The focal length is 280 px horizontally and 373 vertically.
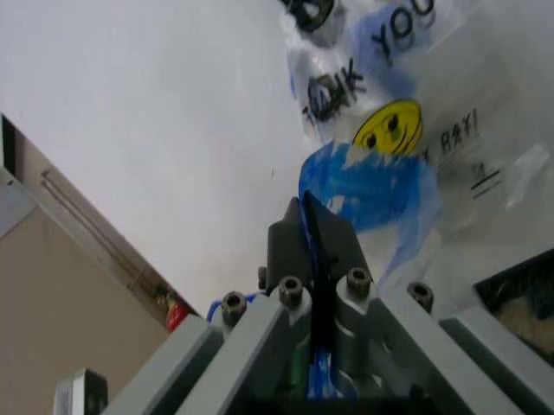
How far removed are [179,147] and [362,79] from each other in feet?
1.373

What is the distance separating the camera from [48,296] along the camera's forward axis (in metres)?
1.694

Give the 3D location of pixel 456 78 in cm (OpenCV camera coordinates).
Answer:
(24.3, -13.0, 36.8)

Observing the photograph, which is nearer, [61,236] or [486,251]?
[486,251]

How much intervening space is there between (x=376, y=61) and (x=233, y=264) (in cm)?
52.5

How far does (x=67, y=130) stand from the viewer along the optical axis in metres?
0.745

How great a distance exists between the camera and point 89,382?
24.3cm

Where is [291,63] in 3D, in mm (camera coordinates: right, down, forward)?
(29, -176, 450)

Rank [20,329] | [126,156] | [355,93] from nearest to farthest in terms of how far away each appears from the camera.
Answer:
[355,93], [126,156], [20,329]

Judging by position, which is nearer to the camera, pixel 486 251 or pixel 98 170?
pixel 486 251

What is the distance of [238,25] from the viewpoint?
1.567 ft

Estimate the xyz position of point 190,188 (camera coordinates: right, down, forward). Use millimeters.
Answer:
(-201, -39, 686)

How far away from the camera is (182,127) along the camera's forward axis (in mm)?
613

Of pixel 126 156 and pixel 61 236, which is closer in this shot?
pixel 126 156

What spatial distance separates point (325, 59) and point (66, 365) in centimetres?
195.0

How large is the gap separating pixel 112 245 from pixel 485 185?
3.491m

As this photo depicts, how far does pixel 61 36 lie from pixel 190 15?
0.336 meters

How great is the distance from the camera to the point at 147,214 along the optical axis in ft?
2.595

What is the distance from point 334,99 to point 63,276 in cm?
202.7

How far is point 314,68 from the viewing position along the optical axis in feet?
1.406

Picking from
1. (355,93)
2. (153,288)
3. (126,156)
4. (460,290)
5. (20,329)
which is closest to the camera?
(355,93)

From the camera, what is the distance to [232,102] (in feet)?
1.794

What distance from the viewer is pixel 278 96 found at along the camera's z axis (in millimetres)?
510
